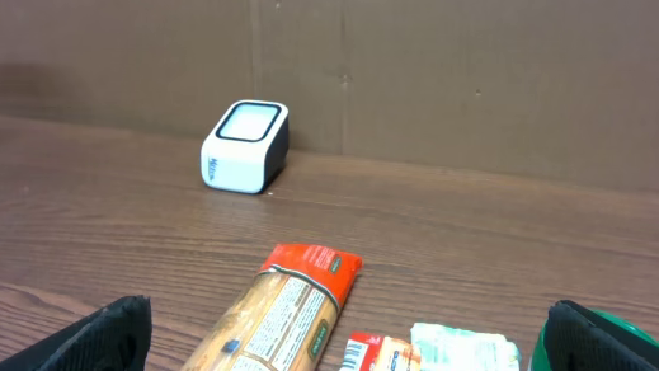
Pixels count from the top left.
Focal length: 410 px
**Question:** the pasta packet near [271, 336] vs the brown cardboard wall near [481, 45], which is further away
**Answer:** brown cardboard wall

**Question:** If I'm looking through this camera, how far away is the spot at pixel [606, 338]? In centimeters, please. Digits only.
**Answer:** 7.2

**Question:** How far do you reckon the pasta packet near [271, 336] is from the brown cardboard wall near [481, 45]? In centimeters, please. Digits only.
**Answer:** 44.2

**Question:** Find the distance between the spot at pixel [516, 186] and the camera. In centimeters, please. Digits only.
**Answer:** 55.9

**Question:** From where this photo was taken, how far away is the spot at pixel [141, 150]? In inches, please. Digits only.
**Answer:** 26.4

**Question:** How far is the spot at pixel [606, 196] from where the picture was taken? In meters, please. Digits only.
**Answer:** 0.532

